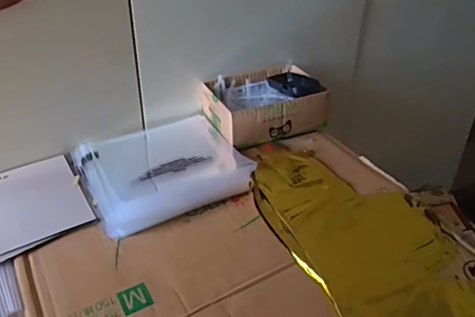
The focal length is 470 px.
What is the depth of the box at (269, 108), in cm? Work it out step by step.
Edge pixels: (204, 115), (329, 94)
Physical size ~ 22.0 cm
Size in the image = sqrt((329 - 204)**2 + (115 - 94)**2) = 127 px
Distance = focal length * physical size / size in the image = 470 * 22.0 / 127 = 81.4 cm
